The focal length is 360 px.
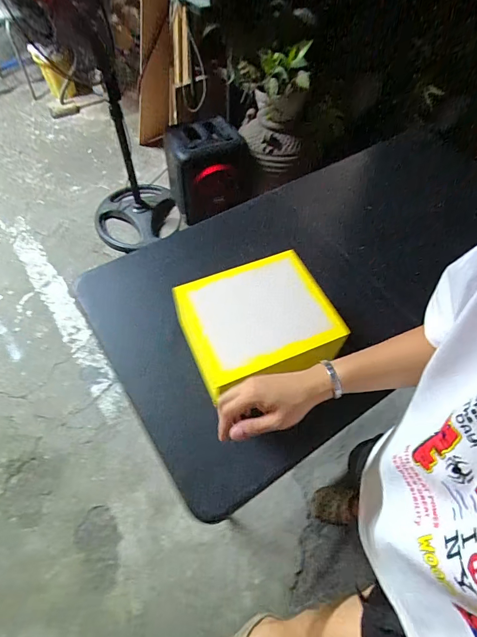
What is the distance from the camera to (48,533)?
3.895 feet

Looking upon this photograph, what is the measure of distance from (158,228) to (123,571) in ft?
4.856

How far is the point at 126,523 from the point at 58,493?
0.856 ft

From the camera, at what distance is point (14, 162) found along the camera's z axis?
7.193ft

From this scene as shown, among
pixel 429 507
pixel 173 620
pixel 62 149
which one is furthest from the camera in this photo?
pixel 62 149

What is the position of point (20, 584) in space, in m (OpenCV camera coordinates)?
(-0.677, 0.825, 1.115)

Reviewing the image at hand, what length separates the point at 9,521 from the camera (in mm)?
1202

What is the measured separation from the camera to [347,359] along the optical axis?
48.3 centimetres

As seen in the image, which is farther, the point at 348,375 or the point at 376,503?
the point at 376,503

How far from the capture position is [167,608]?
1122 millimetres

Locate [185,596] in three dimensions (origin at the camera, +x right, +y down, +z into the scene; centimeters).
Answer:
(-16.8, 88.6, 114.5)

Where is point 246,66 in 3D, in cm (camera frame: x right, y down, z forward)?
(2.8, -93.1, 133.1)

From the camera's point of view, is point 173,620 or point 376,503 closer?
point 376,503

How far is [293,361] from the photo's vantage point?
0.630 metres

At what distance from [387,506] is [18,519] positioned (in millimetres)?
1270

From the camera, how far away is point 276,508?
1264 millimetres

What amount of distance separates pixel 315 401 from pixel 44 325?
4.878 feet

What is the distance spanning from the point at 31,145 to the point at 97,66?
1.388 m

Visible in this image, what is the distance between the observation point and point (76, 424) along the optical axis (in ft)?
4.493

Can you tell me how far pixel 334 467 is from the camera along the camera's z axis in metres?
1.319

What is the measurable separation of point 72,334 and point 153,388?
986mm

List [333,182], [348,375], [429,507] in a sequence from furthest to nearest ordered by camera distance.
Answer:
[333,182] → [348,375] → [429,507]

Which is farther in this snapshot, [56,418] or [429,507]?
[56,418]
